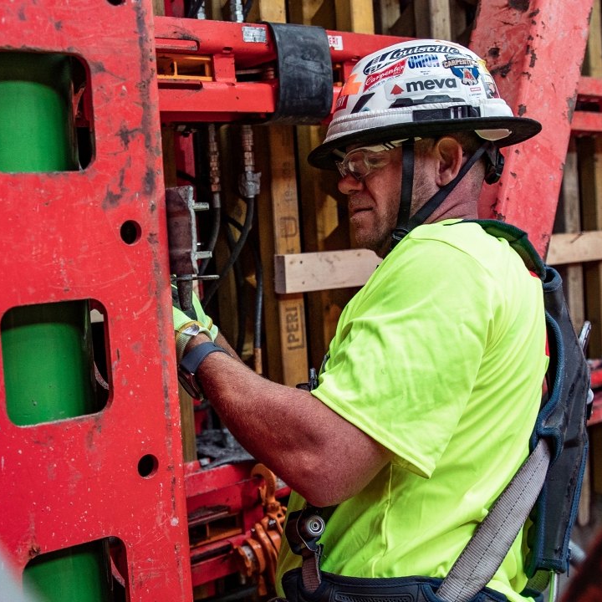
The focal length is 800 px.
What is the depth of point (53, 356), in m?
1.165
